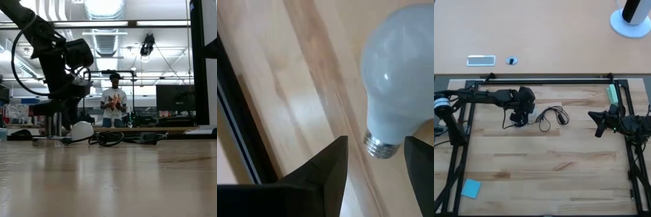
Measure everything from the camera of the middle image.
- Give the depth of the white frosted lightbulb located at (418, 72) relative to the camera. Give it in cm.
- Depth: 8.3 cm.
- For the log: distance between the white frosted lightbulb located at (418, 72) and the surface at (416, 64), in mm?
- About 4 mm.
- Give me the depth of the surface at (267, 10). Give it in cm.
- It's roughly 17.5 cm from the lens.
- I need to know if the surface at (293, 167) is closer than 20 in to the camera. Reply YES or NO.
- YES
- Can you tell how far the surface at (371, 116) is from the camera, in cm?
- Approximately 11.5 cm.
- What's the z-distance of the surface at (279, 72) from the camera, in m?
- Roughly 0.184 m.
